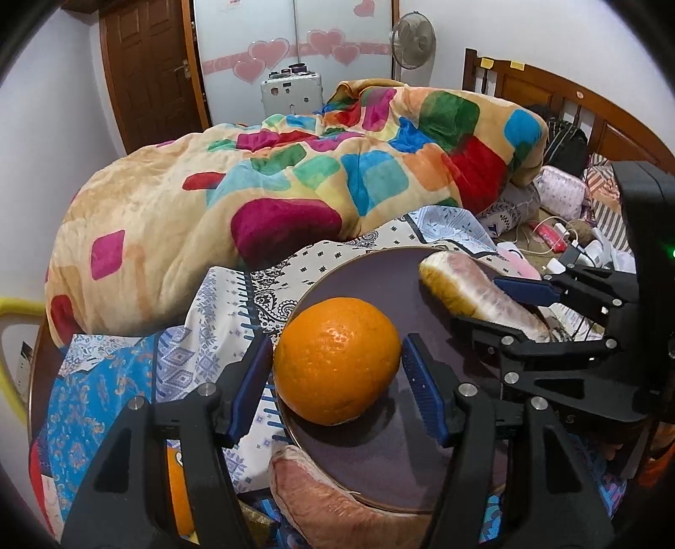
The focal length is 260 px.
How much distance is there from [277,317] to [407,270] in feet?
0.363

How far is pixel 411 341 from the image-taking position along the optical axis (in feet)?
0.352

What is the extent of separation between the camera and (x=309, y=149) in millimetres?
510

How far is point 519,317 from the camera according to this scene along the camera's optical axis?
144mm

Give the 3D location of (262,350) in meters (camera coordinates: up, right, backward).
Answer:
(-0.032, -0.031, -0.100)

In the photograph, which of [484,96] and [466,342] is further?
[484,96]

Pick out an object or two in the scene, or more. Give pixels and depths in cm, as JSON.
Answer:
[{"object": "dark purple plate", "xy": [380, 456], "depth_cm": 11.5}]

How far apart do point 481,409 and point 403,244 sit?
24.7 centimetres

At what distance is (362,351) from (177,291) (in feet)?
1.037

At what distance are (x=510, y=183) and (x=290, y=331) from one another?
0.668 m

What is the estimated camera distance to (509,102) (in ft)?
1.281

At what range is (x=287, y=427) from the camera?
0.120 m

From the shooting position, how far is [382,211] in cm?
41.4

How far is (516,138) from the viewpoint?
0.377m

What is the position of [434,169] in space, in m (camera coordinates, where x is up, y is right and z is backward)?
(0.194, 0.182, -0.438)

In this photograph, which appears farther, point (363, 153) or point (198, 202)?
point (363, 153)

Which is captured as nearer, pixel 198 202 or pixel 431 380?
pixel 431 380

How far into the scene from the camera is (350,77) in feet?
5.074
